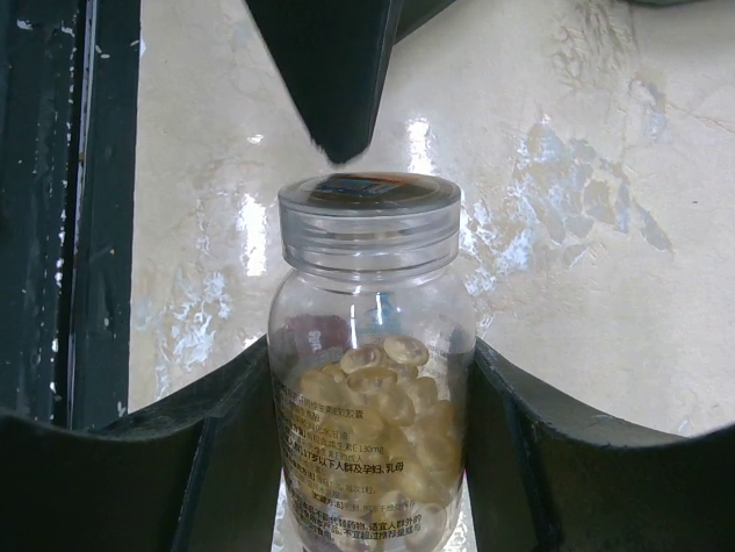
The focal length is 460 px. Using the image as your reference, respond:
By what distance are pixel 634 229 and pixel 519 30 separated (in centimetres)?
15.8

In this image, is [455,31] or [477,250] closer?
[477,250]

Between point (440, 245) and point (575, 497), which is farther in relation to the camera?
point (440, 245)

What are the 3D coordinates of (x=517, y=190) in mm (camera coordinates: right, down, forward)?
(96, -55, 291)

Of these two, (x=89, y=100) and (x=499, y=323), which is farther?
(x=89, y=100)

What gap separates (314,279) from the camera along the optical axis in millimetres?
94

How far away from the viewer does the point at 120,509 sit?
0.053 m

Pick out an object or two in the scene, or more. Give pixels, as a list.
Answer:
- capped clear bottle (369, 246)

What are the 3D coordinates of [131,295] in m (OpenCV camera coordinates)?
(-0.144, 0.012, 0.280)

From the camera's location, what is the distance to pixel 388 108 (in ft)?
0.998

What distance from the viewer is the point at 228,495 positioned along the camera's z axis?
8.0 centimetres

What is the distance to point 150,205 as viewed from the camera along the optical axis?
0.292 metres

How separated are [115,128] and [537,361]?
309 millimetres

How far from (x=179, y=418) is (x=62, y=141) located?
30.0cm

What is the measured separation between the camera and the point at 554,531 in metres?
0.068

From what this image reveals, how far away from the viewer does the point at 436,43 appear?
0.314m

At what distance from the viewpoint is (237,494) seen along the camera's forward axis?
0.281ft

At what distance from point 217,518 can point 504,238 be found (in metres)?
0.245
